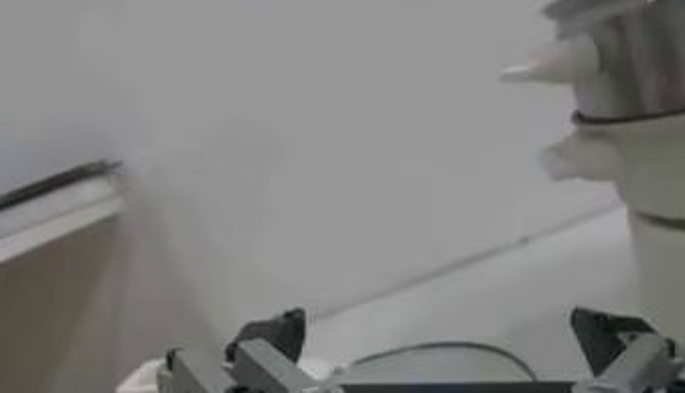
<question>What is the depth value of the spot at pixel (505, 43)? In mm, please. A rough figure will do. Digits only.</question>
<answer>702</answer>
<question>Say the depth of the spot at pixel (104, 71). In mm, please. A rough figure will do. Digits only.</question>
<answer>784</answer>
<question>How far into the scene is the spot at pixel (300, 250), counting from the camera? In mm, please. A rough figure will do. Digits only.</question>
<answer>782</answer>
<question>Quick one: depth of the spot at pixel (244, 96)? In mm, please. A rough figure will do. Digits only.</question>
<answer>762</answer>
<question>What's the as-the-crow-flies distance from the spot at pixel (505, 43) to the spot at pixel (300, 250)? In mm, please. A rough figure will do. Digits only.</question>
<answer>328</answer>
<question>Distance of the spot at pixel (67, 59) from the lens? In mm, please. A rough figure will do. Digits only.</question>
<answer>789</answer>
<question>what depth is the spot at pixel (252, 39) at
In mm, please. A rough figure will do. Digits only.</question>
<answer>749</answer>
